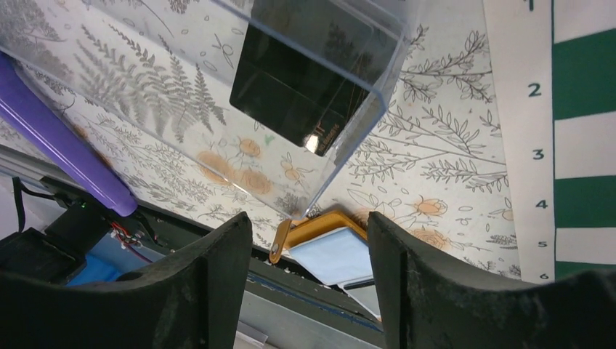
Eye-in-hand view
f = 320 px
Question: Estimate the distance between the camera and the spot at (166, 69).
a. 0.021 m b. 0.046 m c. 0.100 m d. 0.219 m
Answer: d.

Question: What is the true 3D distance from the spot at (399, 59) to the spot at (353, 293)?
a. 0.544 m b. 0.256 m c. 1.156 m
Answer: b.

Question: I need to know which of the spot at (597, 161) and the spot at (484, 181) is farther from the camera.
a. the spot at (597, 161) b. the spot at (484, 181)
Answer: b.

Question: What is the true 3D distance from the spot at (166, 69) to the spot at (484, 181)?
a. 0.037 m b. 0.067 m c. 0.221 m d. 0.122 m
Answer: c.

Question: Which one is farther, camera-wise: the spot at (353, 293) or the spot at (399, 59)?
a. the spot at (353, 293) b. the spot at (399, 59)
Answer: a.

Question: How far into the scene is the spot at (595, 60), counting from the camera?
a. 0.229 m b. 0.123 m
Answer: b.

